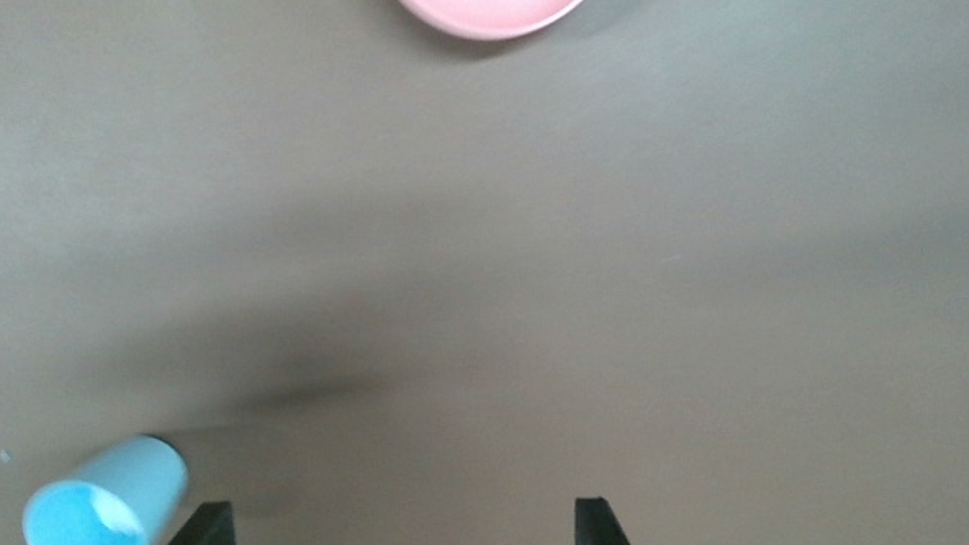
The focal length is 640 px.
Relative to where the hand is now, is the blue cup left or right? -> left
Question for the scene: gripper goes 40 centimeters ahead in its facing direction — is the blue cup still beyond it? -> No
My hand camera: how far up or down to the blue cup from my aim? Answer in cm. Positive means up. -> -13.8
